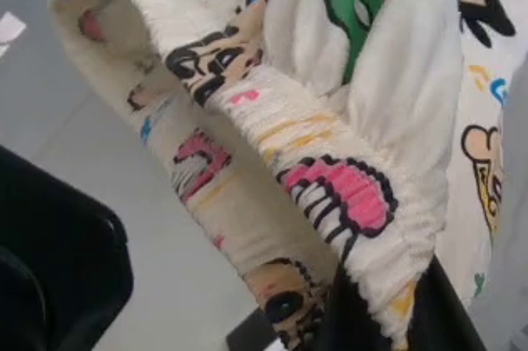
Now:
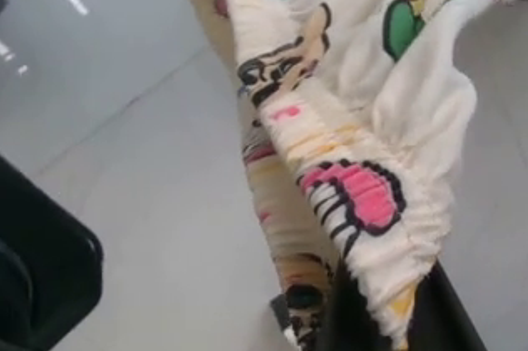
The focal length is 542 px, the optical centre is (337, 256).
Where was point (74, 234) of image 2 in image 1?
on the gripper
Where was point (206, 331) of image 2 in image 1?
out of view
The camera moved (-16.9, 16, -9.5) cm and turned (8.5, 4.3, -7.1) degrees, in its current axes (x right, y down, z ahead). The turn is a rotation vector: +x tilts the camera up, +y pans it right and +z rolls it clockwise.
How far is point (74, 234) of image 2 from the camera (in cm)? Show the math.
In image 1: it moves with the camera, so can't triangulate
Depth by eye ≈ 27.7 cm
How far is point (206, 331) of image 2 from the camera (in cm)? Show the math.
In image 1: out of view, so can't triangulate
Depth by eye ≈ 96.5 cm
